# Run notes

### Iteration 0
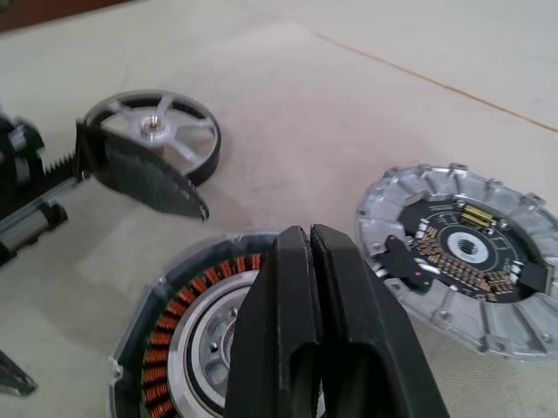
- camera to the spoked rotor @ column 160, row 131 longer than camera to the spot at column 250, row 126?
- no

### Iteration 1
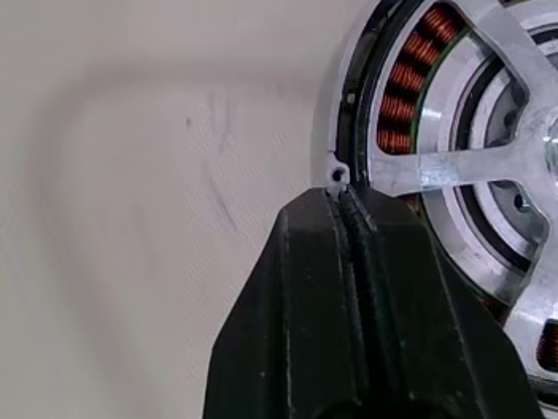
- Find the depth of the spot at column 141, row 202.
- 15.4 cm

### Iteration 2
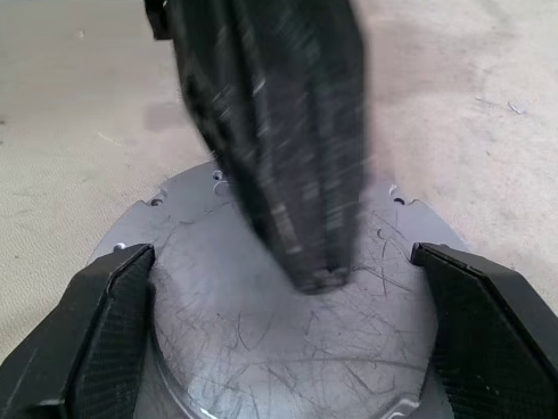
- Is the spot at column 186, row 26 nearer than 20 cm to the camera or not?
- yes
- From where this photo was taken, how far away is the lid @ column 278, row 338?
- 8.9 cm
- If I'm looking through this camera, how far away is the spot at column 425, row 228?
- 11.1 cm
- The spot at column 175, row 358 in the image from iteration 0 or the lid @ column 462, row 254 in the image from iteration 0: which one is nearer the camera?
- the spot at column 175, row 358 in the image from iteration 0
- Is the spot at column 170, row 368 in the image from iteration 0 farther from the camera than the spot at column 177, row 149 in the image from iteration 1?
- no
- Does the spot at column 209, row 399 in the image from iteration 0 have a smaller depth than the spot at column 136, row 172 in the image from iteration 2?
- yes
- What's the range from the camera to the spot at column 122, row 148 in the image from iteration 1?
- 15.6 cm
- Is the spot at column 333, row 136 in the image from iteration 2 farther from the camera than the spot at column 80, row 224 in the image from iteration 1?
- no
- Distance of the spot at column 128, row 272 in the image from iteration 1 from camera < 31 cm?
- yes
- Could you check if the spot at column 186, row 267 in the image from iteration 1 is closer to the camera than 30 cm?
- yes
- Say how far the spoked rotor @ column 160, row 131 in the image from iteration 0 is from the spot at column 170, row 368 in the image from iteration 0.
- 14.1 cm
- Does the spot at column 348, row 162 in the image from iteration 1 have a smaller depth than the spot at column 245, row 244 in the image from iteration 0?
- yes
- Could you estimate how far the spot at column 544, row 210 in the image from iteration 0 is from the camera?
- 15.1 cm
